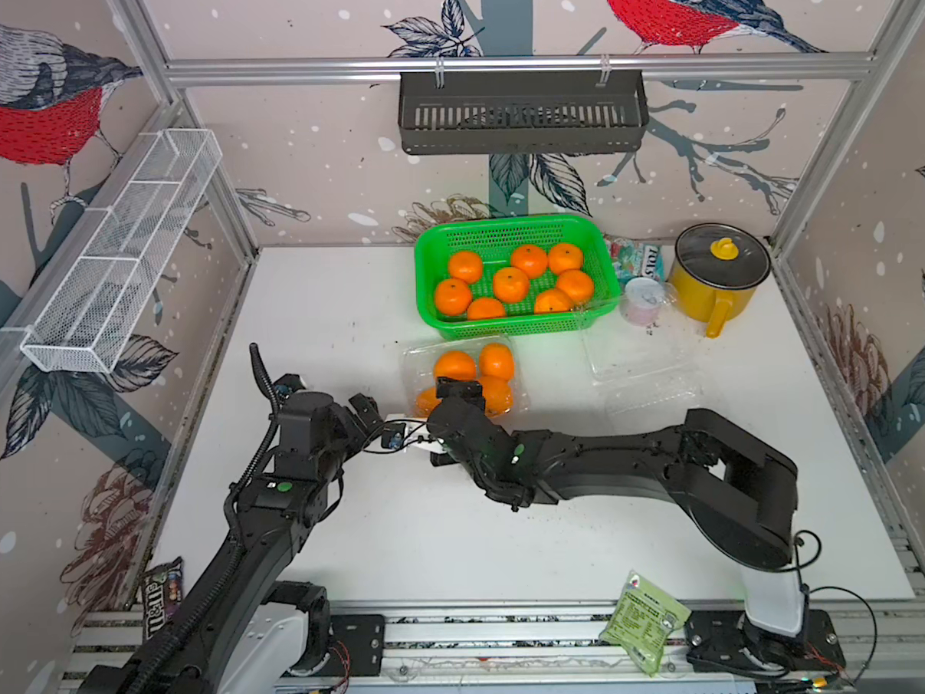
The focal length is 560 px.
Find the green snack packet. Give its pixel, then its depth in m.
(635, 258), 1.160 m
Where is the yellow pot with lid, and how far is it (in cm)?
(717, 268), 102.4 cm
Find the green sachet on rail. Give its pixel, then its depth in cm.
(637, 625), 75.4 cm
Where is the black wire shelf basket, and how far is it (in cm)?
(447, 113), 107.8 cm
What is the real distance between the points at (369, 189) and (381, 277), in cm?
19.3
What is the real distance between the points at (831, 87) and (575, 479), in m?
0.86
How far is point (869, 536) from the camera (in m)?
0.86
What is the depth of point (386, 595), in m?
0.79
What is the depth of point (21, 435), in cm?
68.2
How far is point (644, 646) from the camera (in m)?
0.73
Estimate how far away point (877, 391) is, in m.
0.96
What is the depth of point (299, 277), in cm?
121.9
